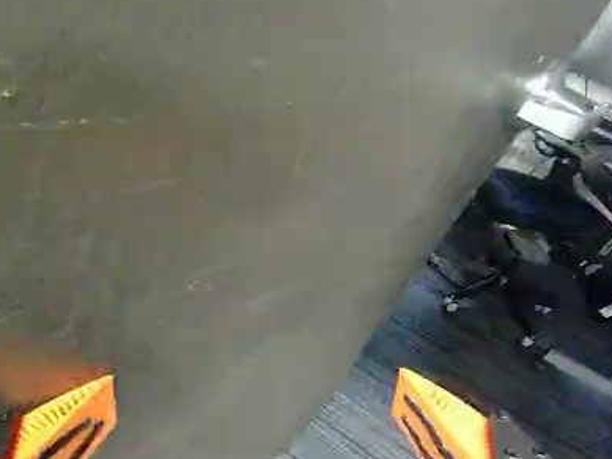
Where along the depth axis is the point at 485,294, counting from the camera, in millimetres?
2024

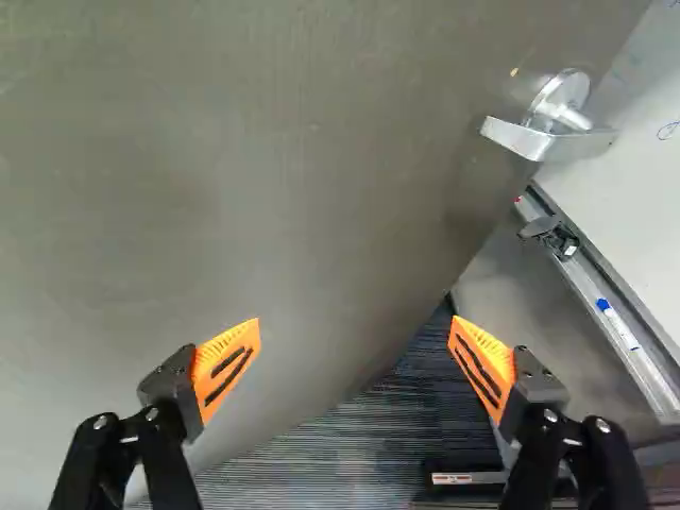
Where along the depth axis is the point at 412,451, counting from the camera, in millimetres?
880

